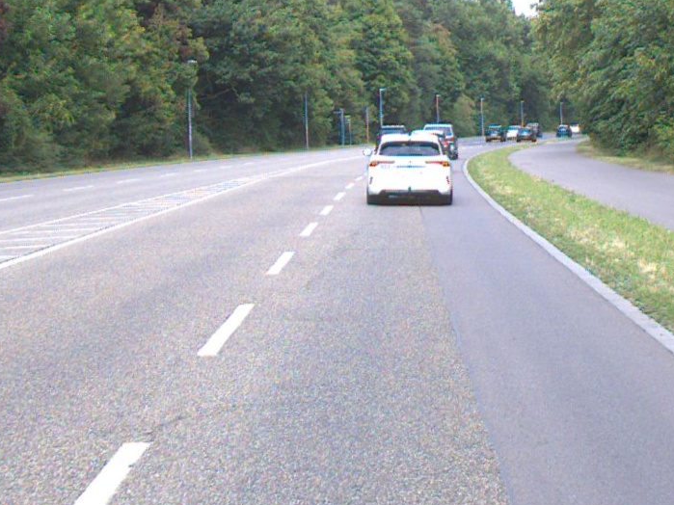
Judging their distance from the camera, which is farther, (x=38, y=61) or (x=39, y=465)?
(x=38, y=61)

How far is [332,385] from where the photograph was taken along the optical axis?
9.40 meters

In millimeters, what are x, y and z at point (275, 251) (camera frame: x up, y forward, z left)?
(27, 19470, 761)

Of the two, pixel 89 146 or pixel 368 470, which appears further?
pixel 89 146

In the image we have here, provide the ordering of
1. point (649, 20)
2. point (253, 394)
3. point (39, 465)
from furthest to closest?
1. point (649, 20)
2. point (253, 394)
3. point (39, 465)

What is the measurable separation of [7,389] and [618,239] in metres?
12.4

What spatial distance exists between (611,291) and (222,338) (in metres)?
4.75

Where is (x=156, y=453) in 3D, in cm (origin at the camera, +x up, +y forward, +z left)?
(-89, 747, 84)

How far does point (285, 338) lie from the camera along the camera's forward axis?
37.4ft

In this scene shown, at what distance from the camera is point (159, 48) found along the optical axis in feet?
253

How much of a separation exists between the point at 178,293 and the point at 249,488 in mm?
7987

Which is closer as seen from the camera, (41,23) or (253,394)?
(253,394)

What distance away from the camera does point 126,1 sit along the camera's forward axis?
251 feet

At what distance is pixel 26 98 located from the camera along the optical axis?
217ft

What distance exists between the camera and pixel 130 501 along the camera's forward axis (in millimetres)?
6571

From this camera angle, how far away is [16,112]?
195ft

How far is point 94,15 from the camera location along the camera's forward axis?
230ft

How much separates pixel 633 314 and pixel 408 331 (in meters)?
2.36

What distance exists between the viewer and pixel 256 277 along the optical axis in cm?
1613

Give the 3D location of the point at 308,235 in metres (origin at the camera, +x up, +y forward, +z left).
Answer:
(0.23, 22.37, 0.41)

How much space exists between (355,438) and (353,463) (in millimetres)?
607

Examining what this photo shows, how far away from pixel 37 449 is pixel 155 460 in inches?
27.7

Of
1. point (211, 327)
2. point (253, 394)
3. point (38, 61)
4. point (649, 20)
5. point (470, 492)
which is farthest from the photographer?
point (38, 61)
